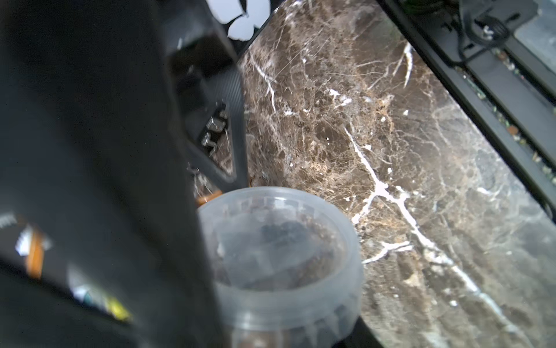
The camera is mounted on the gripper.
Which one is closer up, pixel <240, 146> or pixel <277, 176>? pixel <240, 146>
